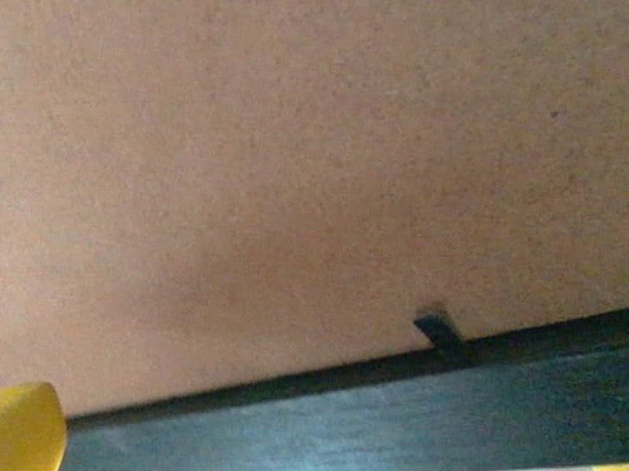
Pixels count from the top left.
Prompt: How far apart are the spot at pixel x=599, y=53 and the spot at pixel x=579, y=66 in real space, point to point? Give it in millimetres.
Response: 3 mm

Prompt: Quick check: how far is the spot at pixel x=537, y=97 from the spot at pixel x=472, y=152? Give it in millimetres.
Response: 13 mm

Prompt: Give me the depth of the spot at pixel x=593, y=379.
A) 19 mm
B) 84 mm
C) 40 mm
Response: B)

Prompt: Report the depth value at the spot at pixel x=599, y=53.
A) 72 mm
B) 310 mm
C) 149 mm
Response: A)

